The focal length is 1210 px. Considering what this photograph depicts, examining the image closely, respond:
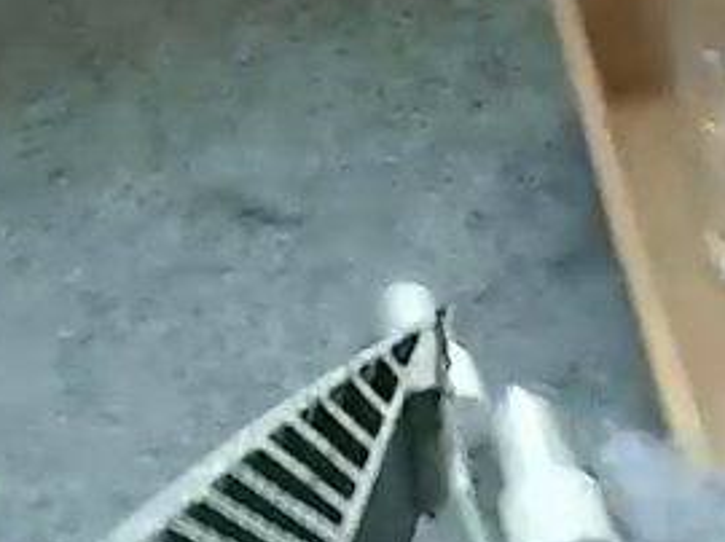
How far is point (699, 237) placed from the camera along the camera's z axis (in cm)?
30.2

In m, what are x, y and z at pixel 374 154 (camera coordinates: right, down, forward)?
(0.003, -0.034, 0.352)

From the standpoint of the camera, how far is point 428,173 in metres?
0.34

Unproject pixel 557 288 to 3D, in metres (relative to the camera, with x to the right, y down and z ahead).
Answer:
(0.049, 0.005, 0.305)

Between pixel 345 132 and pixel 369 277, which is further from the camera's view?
pixel 345 132

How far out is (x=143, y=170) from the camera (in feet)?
1.22

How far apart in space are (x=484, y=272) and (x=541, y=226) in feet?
0.07

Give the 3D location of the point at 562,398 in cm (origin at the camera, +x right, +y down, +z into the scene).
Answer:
(4.7, 3.0, 28.6)

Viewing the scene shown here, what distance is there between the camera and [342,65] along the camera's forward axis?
14.93 inches

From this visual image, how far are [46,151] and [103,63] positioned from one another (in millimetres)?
40

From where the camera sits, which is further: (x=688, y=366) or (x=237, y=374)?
(x=237, y=374)

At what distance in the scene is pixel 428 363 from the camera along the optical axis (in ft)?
0.41

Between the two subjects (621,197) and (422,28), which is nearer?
(621,197)

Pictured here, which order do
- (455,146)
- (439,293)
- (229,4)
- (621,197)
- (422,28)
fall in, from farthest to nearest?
(229,4)
(422,28)
(455,146)
(439,293)
(621,197)

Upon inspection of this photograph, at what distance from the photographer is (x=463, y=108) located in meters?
0.35

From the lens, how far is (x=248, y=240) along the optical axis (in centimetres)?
34.4

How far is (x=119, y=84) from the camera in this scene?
0.40m

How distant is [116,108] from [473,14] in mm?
118

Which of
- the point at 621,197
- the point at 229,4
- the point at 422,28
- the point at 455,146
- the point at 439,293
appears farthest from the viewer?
the point at 229,4

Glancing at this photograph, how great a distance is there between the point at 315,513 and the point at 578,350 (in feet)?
0.65

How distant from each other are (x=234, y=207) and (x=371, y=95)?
0.06 meters

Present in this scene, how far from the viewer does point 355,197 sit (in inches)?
13.51
